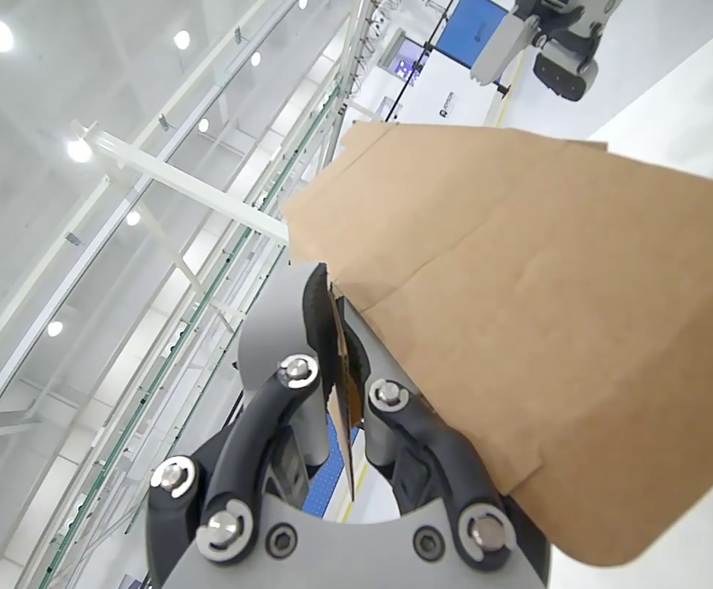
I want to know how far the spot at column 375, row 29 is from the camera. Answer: About 6055 mm.
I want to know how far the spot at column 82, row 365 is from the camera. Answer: About 4672 mm.
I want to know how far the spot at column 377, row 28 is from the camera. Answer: About 6034 mm.
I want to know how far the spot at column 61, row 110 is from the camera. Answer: About 3106 mm.
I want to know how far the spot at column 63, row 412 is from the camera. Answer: About 4567 mm.
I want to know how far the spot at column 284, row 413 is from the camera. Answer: About 78 mm.
